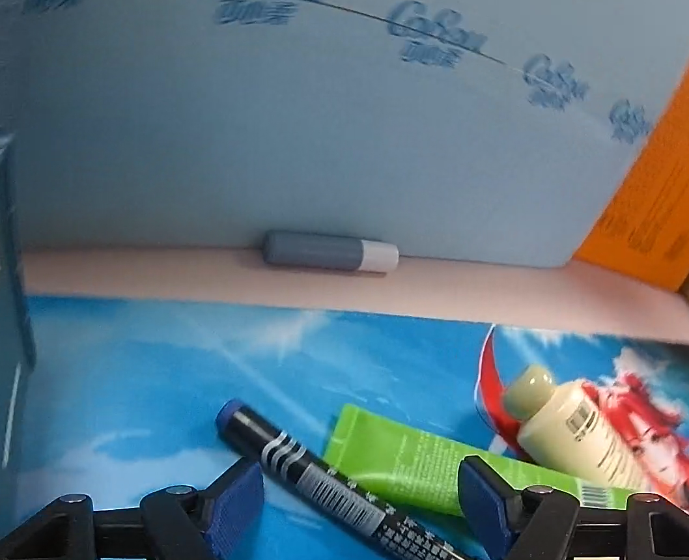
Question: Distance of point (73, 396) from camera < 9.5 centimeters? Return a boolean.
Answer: False

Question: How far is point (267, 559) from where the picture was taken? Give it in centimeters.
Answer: Approx. 13.5 centimeters.

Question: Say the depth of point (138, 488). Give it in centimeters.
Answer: Approx. 14.0 centimeters.

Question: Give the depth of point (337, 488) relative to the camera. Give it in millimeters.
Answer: Approx. 150 millimeters.

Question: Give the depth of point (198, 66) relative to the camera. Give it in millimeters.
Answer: Approx. 188 millimeters.

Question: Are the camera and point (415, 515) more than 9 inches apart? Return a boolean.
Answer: False

